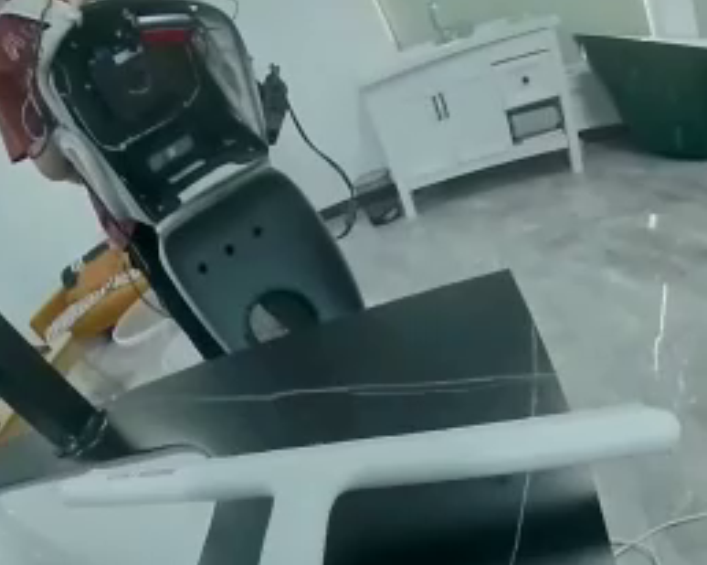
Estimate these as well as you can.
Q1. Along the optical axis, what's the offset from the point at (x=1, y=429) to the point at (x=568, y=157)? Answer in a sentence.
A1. The distance from the camera to the point at (x=568, y=157) minus the distance to the point at (x=1, y=429) comes out to 108 centimeters.

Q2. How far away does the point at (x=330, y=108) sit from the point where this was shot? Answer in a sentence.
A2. The image puts the point at (x=330, y=108) at a depth of 274 centimeters.

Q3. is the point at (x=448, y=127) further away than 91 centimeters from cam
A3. Yes.

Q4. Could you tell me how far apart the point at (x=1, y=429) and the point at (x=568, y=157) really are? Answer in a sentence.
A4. Measured in 3D, the distance from the point at (x=1, y=429) to the point at (x=568, y=157) is 335 centimeters.

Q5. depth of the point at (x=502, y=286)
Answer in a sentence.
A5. The point at (x=502, y=286) appears at a camera distance of 30 centimeters.

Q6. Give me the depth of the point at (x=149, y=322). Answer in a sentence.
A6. The camera is separated from the point at (x=149, y=322) by 189 centimeters.

